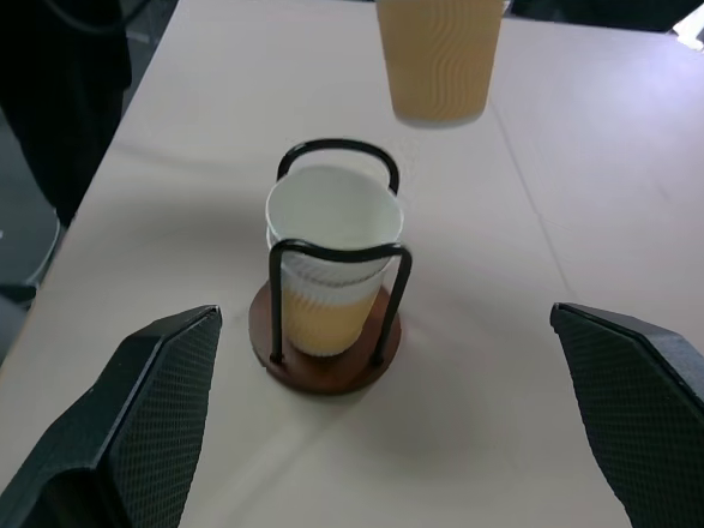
how far away is pixel (96, 439) from pixel (593, 262)
I need it in cm. Round it.
Answer:
43 centimeters
Nearer to camera: pixel (427, 22), or pixel (404, 369)?
Answer:
pixel (427, 22)
Compared with pixel (96, 439), is pixel (275, 243) closer to the camera? Write 1 for yes and 0 for no.
Answer:
0
Let me know whether pixel (593, 262) is farther from the camera than 100 centimeters. Write 1 for yes and 0 for no.
Answer:
0
Compare the depth of pixel (523, 178) and pixel (157, 455); which is closer to the camera?
Answer:
pixel (157, 455)
How far are pixel (404, 369) and pixel (523, 178) from each other in cm? Round it.
Answer:
26 centimeters
Distance between pixel (427, 22) and pixel (157, 455) please
I need it in cm. Round it.
Answer:
24 centimeters
